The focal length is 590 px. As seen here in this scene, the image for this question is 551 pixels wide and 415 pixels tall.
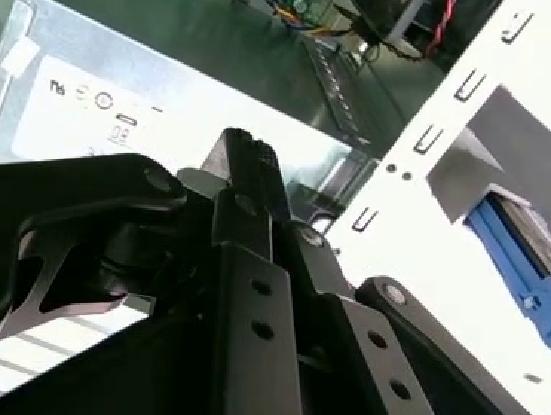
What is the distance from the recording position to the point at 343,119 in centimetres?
24.8

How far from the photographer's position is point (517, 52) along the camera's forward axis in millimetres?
196

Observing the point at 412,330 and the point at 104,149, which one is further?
the point at 104,149

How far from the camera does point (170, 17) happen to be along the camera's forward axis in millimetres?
242

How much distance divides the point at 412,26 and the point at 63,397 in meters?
0.179

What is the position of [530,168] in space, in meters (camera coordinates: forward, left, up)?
(0.321, -0.131, 0.020)

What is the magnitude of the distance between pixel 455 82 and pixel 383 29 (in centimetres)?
3.1

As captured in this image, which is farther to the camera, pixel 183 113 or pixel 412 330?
pixel 183 113

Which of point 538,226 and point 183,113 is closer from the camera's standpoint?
point 183,113

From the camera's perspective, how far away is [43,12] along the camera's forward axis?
7.45 inches

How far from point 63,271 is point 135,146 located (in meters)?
0.120

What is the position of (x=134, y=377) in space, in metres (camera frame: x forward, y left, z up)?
(0.075, 0.018, -0.022)

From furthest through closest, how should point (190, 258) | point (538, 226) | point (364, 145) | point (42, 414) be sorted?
point (538, 226) → point (364, 145) → point (190, 258) → point (42, 414)

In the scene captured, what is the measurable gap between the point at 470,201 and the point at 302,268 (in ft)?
0.965

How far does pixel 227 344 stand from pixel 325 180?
0.159 meters

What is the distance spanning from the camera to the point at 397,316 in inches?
4.52

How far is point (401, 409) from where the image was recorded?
0.081m

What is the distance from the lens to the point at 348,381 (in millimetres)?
88

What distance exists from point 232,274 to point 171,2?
0.204 meters

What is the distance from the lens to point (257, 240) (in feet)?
0.365

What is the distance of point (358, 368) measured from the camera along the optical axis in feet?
0.288

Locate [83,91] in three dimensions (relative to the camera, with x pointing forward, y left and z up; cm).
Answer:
(20.5, 6.9, 4.2)

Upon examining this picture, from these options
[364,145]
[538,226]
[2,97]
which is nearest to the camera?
[2,97]
